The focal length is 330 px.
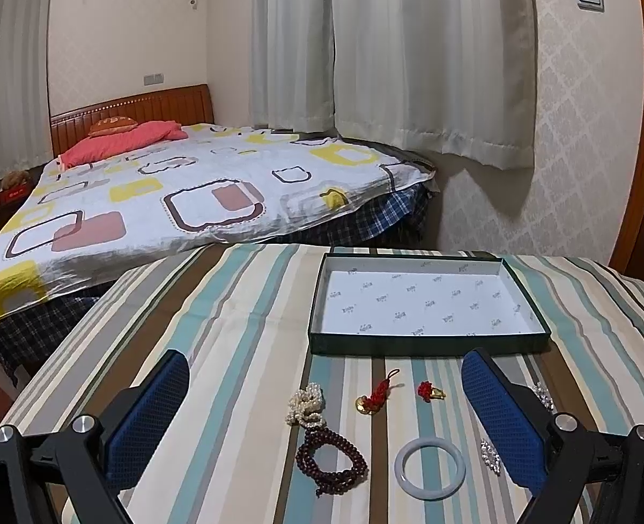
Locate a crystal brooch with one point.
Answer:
[490, 455]

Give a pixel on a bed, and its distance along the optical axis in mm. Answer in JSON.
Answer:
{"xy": [197, 194], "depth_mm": 851}

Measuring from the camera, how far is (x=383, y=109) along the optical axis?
3.714 feet

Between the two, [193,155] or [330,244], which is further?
[193,155]

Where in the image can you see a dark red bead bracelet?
(332,462)

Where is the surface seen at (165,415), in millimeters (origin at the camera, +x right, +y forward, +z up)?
(-49, 86, -47)

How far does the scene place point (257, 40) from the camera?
1526mm

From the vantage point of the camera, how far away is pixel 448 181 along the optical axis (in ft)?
3.735

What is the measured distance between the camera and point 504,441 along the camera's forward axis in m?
0.074

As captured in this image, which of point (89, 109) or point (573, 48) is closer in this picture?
point (573, 48)

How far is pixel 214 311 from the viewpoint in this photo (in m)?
0.479

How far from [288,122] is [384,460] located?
1.567 metres

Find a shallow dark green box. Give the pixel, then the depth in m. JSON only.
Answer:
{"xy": [428, 344], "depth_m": 0.381}

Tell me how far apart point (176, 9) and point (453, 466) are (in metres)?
3.191

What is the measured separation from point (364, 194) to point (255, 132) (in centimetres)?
110.2

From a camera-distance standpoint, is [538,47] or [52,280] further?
[538,47]

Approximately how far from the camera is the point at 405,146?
3.562 ft

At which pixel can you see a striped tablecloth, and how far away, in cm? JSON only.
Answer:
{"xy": [229, 344], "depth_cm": 42.1}

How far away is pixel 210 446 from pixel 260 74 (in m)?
1.832

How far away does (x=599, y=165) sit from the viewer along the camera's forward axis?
2.230 ft

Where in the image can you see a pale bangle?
[429, 468]

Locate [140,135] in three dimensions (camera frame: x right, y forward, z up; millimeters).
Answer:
(-1213, 1847, 841)

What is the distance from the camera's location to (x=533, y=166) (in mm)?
860
